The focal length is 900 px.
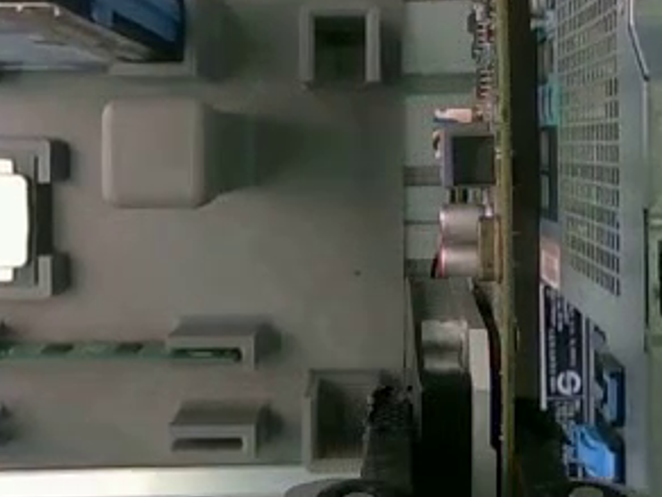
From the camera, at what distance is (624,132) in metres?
0.230

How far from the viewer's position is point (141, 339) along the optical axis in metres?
0.393

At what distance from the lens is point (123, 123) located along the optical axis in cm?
24.2

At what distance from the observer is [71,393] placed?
1.303ft

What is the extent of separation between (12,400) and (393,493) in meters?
0.321

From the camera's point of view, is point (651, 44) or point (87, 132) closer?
point (651, 44)

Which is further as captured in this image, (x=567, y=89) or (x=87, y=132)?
(x=87, y=132)

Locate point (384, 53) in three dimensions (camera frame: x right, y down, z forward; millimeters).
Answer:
(23, -83, 374)

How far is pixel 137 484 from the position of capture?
0.404 meters

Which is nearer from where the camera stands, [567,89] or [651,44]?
[651,44]

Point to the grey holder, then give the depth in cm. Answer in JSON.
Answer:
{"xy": [153, 266], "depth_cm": 39.0}

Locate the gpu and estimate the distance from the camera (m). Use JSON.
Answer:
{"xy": [472, 352], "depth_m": 0.137}

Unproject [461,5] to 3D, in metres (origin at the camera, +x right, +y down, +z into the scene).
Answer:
(0.056, -0.104, 0.372)

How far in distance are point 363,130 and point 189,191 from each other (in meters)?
0.149

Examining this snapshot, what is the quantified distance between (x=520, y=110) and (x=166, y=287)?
0.167 metres

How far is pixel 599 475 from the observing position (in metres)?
0.252

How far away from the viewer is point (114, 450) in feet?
1.307

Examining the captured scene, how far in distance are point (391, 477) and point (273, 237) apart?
0.266 m

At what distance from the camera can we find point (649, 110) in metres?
0.209
